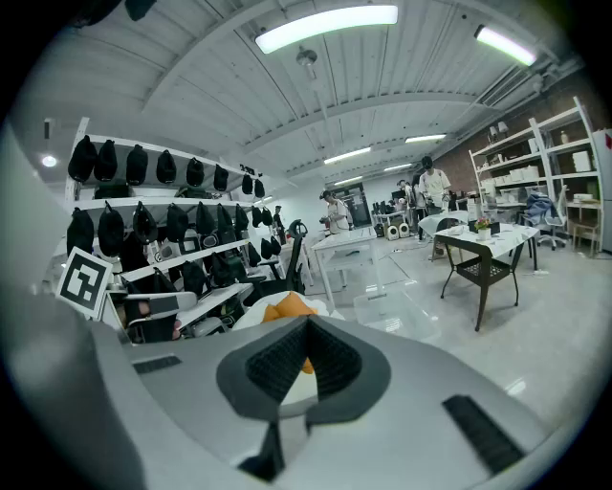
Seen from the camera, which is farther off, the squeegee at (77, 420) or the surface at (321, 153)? I don't see any squeegee in this image.
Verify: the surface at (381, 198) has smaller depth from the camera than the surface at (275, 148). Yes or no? no
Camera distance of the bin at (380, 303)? 1.2 m
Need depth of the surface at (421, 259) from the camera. 2.1 m
